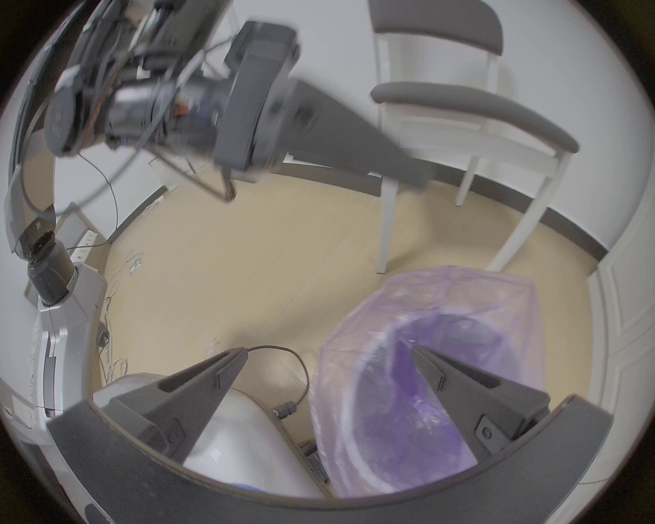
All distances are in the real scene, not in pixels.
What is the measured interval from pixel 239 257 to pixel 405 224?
0.649 metres

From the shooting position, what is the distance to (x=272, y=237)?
0.694 m

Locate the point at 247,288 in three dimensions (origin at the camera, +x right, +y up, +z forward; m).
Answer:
(-0.269, -0.089, 0.560)

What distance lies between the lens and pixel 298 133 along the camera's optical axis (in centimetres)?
5.0

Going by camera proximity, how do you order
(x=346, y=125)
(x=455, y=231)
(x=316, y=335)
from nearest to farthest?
(x=346, y=125)
(x=316, y=335)
(x=455, y=231)

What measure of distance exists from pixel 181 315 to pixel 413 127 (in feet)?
2.781

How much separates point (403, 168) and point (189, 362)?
27.13 inches

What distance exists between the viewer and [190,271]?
66.2 cm

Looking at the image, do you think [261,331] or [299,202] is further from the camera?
[299,202]

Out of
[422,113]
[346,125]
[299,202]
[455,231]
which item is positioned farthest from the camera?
[299,202]

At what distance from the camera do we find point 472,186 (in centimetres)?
64.8

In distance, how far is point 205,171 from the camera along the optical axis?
5.232ft

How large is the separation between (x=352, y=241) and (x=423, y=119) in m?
0.441

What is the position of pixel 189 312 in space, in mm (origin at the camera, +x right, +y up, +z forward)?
(-507, -185, 534)

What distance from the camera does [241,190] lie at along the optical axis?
3.360ft

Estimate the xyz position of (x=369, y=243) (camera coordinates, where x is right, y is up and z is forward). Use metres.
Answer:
(0.144, 0.063, 0.587)

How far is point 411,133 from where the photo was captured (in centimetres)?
20.9

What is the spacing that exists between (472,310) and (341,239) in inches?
19.12

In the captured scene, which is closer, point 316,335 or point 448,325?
point 448,325

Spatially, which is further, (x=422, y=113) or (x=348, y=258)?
(x=348, y=258)

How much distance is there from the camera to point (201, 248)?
74.3 centimetres

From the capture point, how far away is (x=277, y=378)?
376mm

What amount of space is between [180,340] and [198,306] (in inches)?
5.50
